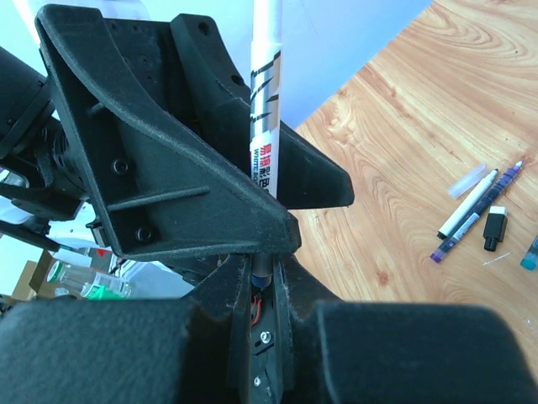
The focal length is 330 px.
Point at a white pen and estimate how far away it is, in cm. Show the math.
Position in the image: (484, 184)
Edges: (439, 237), (497, 169)
Span in the image = sqrt((497 - 439)^2 + (237 - 169)^2) = 89 px
True span ≈ 8.5 cm
Distance = focal length * true span / span in the image = 330 * 8.5 / 89 = 31.5 cm
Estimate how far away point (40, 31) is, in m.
0.114
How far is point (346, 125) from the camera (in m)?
0.508
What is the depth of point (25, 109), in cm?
17.5
